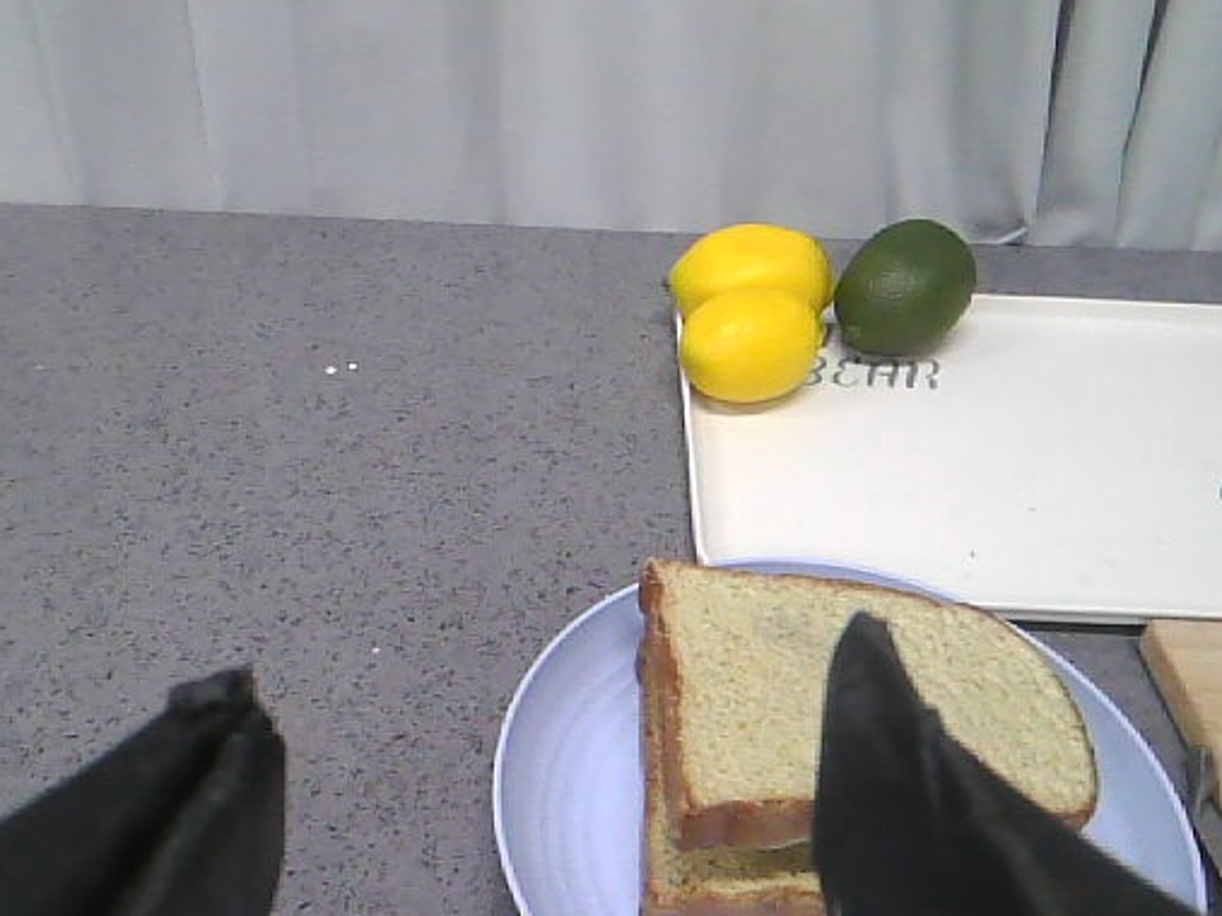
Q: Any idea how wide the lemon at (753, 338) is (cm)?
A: 7.1 centimetres
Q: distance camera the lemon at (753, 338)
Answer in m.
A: 0.579 metres
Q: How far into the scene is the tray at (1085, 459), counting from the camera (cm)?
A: 58.3 centimetres
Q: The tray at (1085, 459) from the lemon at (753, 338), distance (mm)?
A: 174 millimetres
